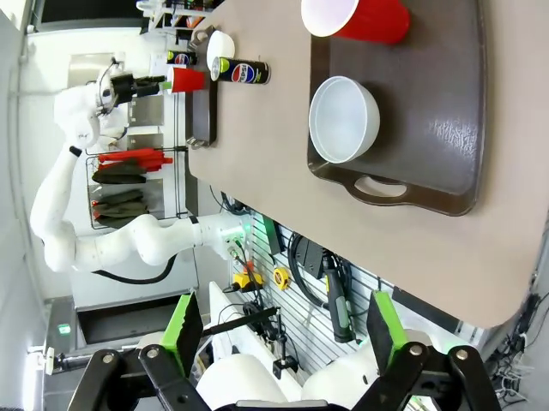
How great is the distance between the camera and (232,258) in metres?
1.157

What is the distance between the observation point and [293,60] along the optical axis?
21.08 inches

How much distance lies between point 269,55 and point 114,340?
471.3 centimetres

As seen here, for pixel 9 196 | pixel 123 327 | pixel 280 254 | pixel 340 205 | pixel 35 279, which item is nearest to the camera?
pixel 340 205

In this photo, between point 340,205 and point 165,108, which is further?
point 165,108

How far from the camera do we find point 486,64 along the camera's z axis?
23.8 cm

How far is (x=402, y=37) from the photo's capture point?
0.327 metres

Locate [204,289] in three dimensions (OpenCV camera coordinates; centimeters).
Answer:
(-111.1, 116.1, 448.1)

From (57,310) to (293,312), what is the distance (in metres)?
4.347

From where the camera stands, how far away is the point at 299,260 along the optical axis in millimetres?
848

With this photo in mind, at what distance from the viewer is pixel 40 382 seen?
226.6 cm

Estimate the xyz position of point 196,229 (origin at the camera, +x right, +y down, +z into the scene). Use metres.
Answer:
(-0.286, 0.058, 1.051)

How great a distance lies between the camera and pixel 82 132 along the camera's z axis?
0.708 m

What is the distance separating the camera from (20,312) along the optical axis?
9.003 ft

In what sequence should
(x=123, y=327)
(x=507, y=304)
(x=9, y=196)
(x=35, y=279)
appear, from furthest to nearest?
(x=123, y=327) > (x=35, y=279) > (x=9, y=196) > (x=507, y=304)

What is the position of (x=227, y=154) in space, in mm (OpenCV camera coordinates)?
(-144, -163, 859)

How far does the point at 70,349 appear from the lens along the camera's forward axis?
3.108 metres

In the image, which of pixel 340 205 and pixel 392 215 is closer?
pixel 392 215

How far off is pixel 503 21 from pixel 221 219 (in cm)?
102.0

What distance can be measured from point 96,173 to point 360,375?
3.683 metres

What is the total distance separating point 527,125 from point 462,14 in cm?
14.3

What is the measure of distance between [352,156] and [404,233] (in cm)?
12.2
